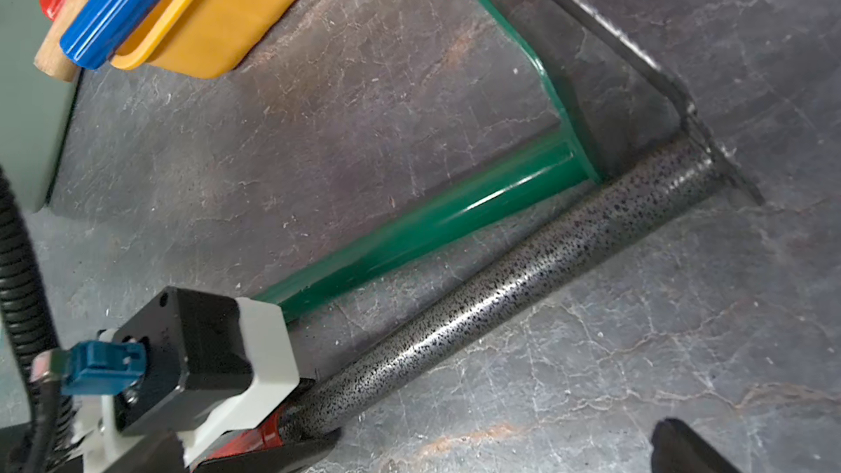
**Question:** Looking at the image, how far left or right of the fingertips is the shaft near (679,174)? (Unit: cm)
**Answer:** right by 8.4 cm

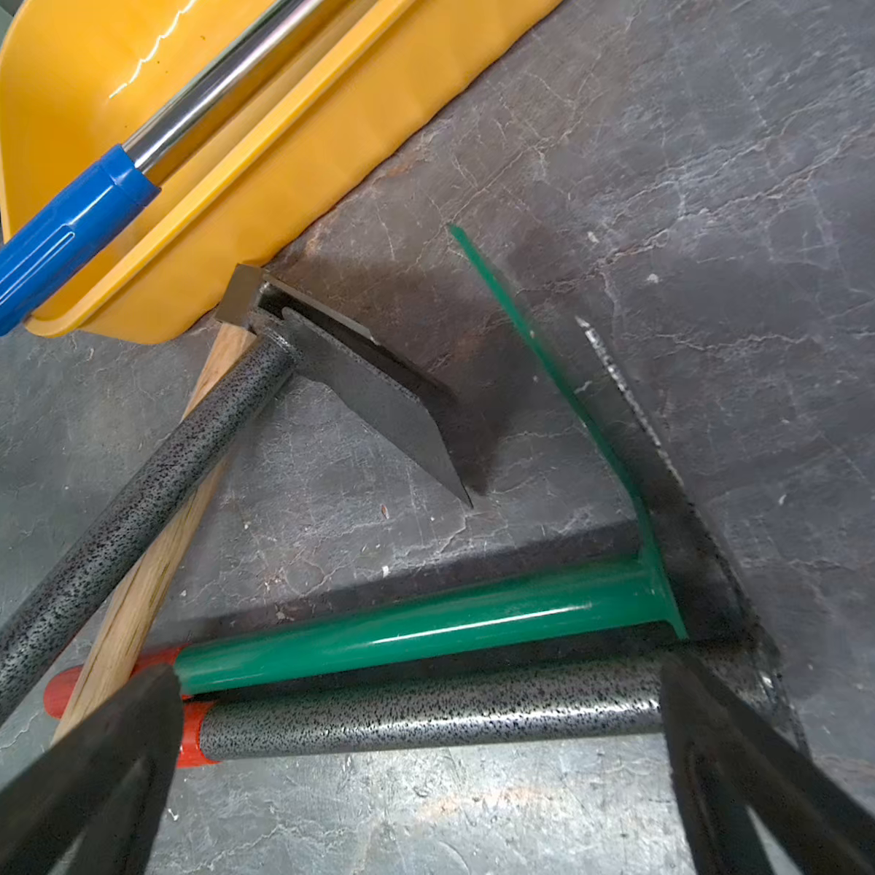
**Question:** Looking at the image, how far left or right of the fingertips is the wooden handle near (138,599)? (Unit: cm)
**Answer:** left by 13.8 cm

